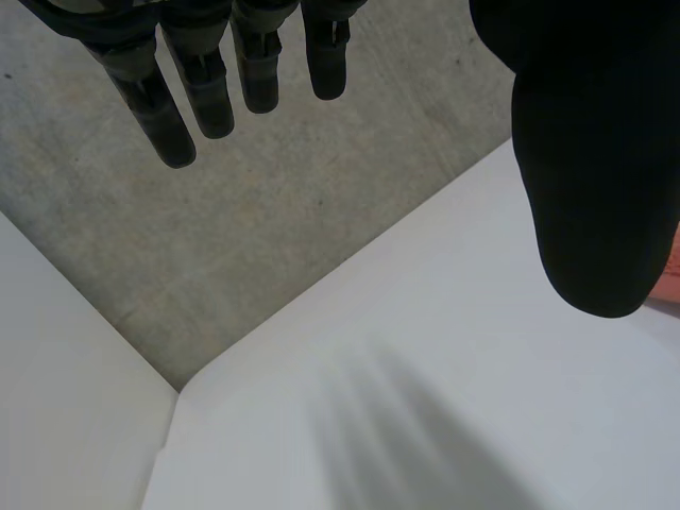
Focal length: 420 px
Seen from the camera, which is farther off, point (x=275, y=205) or point (x=656, y=443)? point (x=275, y=205)
Seen from the camera, which is farther off, point (x=408, y=478) or point (x=284, y=307)? point (x=284, y=307)
Distance of point (x=656, y=443) relative to point (x=408, y=478)? about 13.1 cm
